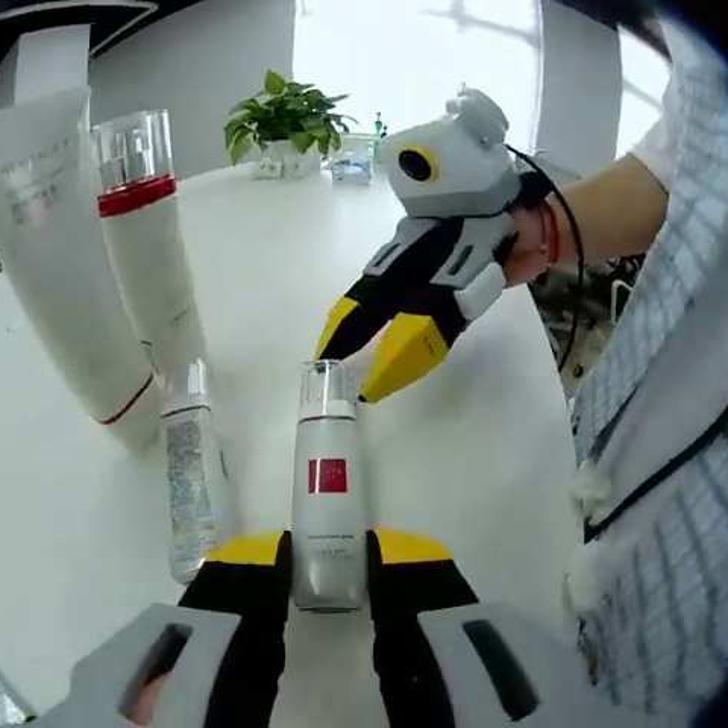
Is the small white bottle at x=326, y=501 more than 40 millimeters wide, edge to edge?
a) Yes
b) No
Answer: b
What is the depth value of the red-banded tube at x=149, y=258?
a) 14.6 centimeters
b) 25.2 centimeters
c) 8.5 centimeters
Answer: a
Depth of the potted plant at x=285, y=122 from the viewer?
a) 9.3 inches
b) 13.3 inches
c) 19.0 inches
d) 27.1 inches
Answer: d
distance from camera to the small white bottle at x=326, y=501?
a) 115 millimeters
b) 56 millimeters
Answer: a
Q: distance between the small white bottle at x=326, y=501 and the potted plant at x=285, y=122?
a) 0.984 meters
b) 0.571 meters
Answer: a
